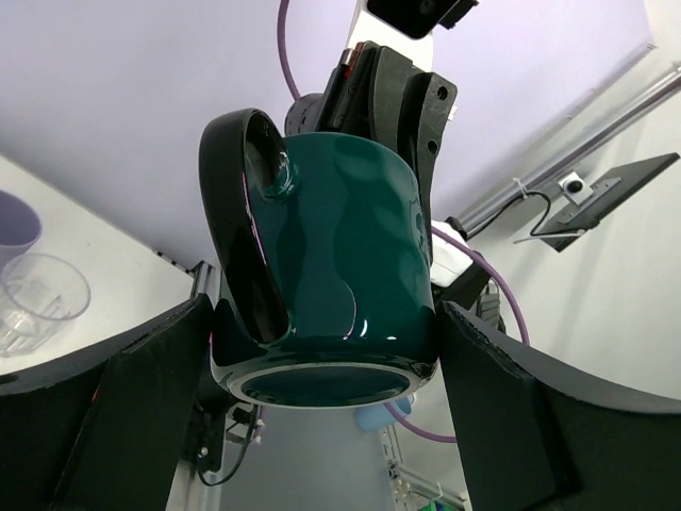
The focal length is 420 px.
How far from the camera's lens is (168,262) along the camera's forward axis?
2.407ft

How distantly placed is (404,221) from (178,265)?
711 mm

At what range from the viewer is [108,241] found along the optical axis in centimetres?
65.1

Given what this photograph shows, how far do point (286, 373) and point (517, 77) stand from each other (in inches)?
27.39

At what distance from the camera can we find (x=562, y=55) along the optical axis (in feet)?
2.154

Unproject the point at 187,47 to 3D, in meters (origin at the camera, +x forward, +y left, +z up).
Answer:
(0.579, 0.212, 0.296)

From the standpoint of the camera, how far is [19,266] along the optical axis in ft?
1.386

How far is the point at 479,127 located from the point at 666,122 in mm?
376

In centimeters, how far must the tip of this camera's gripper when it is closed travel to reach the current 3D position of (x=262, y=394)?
3.8

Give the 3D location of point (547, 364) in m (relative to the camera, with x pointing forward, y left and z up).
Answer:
(0.089, -0.045, -0.023)

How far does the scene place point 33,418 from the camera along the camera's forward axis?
0.065 m

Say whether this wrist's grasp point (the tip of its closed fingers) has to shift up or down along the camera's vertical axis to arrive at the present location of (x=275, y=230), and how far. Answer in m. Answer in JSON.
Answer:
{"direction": "up", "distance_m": 0.026}

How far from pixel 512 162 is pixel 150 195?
0.647 metres

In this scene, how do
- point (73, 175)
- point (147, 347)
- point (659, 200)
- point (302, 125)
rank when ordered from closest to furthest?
1. point (147, 347)
2. point (302, 125)
3. point (73, 175)
4. point (659, 200)

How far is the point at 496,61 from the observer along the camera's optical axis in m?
0.648

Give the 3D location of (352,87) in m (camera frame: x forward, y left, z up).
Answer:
(0.226, -0.008, 0.093)

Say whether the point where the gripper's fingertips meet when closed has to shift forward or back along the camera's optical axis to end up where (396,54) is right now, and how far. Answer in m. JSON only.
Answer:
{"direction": "forward", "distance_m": 0.071}

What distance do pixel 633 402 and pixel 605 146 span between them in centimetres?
89.4

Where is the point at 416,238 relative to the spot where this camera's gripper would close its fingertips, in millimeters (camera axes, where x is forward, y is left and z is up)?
(1, -34, 25)

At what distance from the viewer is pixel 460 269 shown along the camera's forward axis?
0.464 m

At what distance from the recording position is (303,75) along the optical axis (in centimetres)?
62.2

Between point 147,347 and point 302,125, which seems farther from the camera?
point 302,125

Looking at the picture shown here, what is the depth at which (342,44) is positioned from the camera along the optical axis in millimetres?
602

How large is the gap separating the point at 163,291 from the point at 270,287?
0.629 meters

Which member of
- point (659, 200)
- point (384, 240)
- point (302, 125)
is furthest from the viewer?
point (659, 200)

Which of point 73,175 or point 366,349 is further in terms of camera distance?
point 73,175

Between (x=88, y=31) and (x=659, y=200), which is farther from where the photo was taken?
(x=659, y=200)
